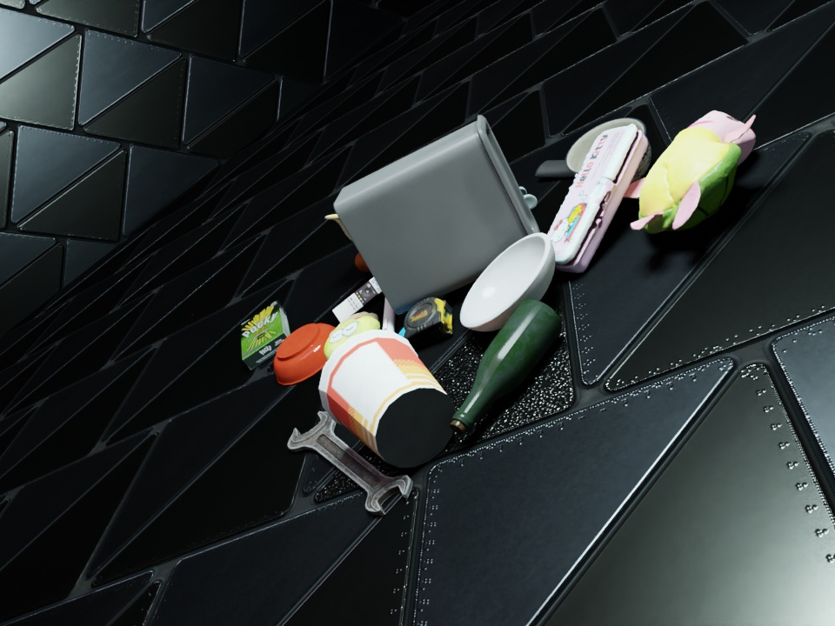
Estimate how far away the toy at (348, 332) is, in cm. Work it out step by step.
Edges: (323, 348), (378, 317)
Real size ≈ 9.1 cm
Size in pixels = √((378 - 323)² + (348 - 317)²) = 63 px
Focal length ≈ 800 px
Depth = focal length · real size / size in pixels = 800 · 9.1 / 63 = 115.6 cm
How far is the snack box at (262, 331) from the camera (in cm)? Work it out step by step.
Edges: (241, 353), (288, 320)
Real size ≈ 9.8 cm
Size in pixels = √((288 - 241)² + (353 - 320)²) = 57 px
Depth = focal length · real size / size in pixels = 800 · 9.8 / 57 = 137.5 cm
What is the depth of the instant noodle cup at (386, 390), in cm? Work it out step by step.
Edges: (336, 349), (443, 450)
Real size ≈ 16.1 cm
Size in pixels = √((443 - 336)² + (450 - 349)²) = 147 px
Depth = focal length · real size / size in pixels = 800 · 16.1 / 147 = 87.6 cm
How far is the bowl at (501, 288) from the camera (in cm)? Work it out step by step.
Edges: (460, 320), (554, 251)
Real size ≈ 14.3 cm
Size in pixels = √((554 - 460)² + (320 - 251)²) = 117 px
Depth = focal length · real size / size in pixels = 800 · 14.3 / 117 = 97.8 cm
